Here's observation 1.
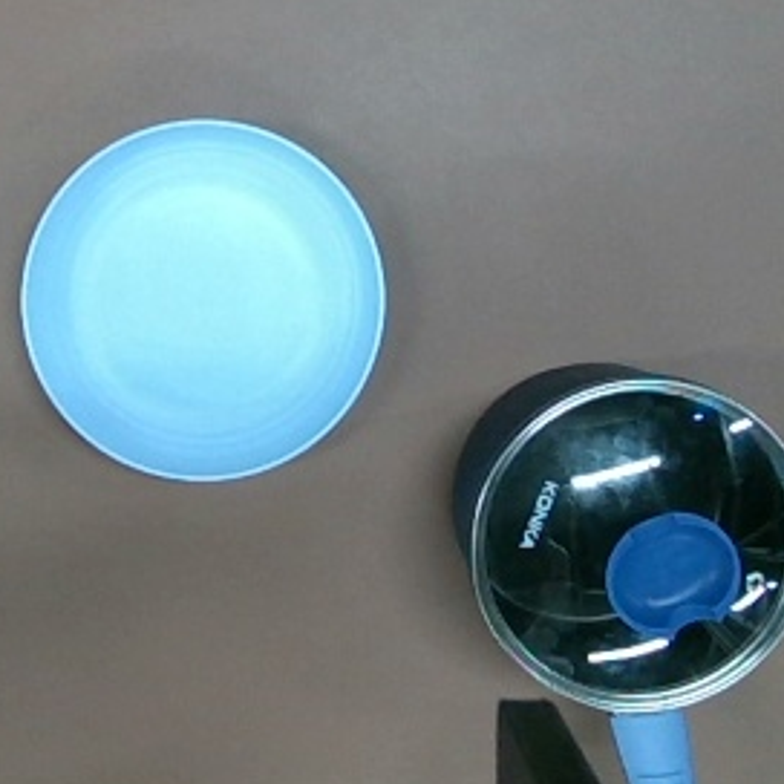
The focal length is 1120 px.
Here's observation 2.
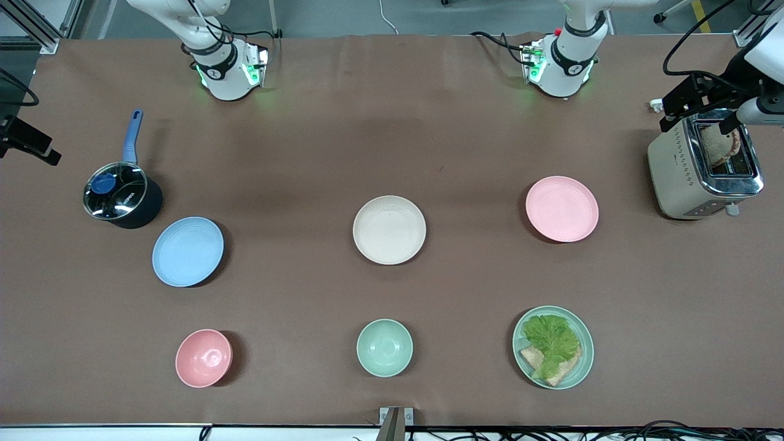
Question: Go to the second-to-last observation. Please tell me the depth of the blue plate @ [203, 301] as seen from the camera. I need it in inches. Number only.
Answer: 24.8

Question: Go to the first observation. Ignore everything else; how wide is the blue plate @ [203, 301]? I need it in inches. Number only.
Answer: 7.9

